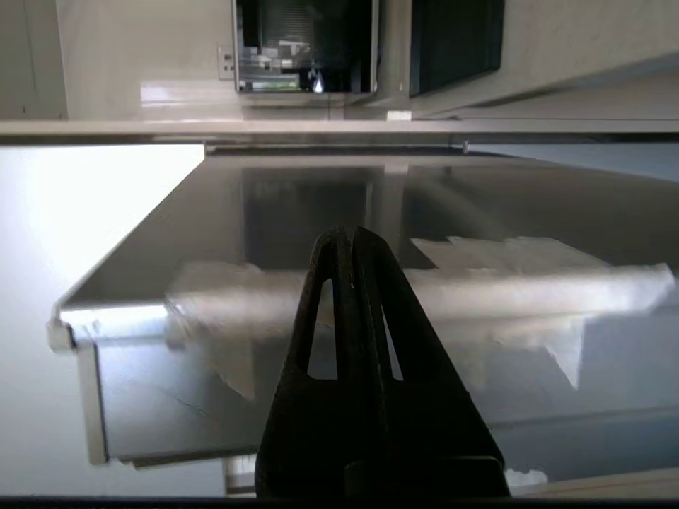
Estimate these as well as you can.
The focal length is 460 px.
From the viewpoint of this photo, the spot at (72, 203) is twenty-five inches away.
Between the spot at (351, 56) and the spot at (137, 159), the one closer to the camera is the spot at (137, 159).
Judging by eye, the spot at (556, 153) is thirty-two inches from the camera.
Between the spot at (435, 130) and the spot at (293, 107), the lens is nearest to the spot at (435, 130).
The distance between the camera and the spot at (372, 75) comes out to thirty-three inches.
